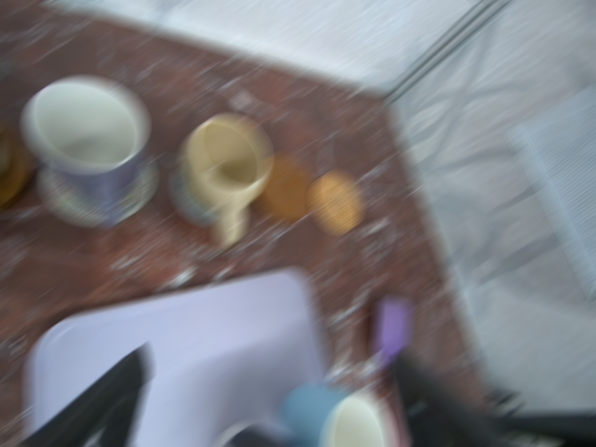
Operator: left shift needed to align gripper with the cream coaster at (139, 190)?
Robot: Yes.
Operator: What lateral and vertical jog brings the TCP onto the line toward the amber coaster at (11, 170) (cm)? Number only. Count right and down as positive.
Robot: (-25.6, -1.8)
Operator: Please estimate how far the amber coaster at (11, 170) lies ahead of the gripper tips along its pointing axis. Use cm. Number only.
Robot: 19.0
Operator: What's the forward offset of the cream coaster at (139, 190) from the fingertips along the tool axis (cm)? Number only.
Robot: 23.2
